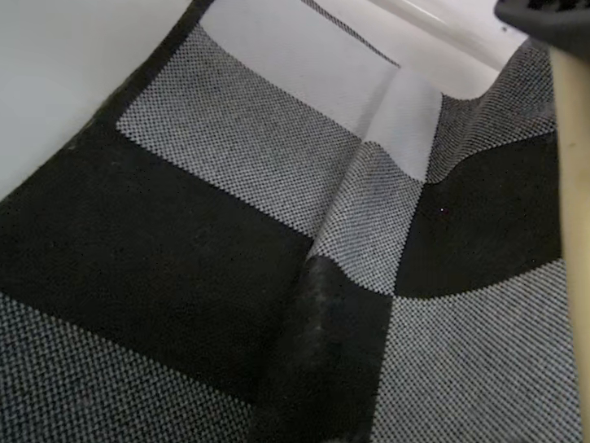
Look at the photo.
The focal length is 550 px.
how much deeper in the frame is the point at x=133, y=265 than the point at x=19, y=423 1.3 inches
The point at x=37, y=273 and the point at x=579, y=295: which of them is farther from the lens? the point at x=37, y=273
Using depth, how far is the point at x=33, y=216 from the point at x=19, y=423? 2.7 inches
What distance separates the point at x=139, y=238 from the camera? 9.6 inches
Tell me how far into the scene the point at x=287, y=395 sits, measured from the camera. 9.0 inches
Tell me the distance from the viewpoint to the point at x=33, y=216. 9.2 inches
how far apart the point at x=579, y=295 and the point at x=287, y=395 6.3 inches
